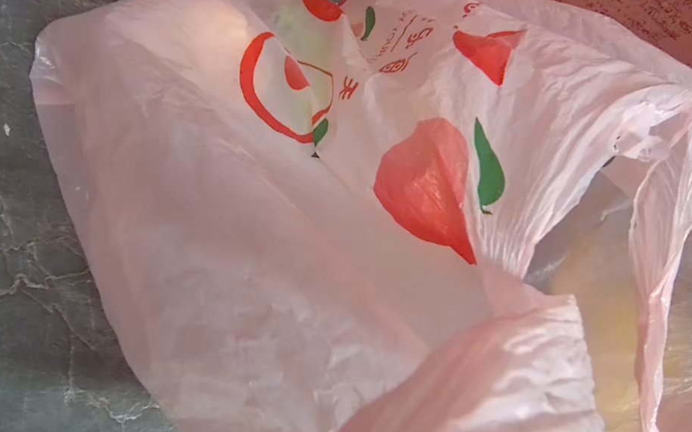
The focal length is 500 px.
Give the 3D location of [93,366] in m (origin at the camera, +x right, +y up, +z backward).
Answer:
(-0.120, -0.066, -0.236)

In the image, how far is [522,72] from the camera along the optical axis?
0.227 m

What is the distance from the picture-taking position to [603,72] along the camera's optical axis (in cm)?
21.6

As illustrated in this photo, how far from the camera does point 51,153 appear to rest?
250mm

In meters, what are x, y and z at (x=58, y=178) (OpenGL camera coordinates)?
(-0.147, 0.018, -0.251)

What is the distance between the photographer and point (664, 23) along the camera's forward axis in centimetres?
68.5

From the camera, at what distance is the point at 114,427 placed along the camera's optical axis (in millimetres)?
233

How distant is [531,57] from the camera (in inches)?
9.06

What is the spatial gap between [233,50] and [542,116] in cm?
16.9

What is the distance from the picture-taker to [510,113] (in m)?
0.219

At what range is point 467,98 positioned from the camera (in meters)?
0.231

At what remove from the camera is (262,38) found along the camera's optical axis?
0.998ft

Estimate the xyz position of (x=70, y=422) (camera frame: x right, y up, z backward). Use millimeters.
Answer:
(-124, -86, -223)
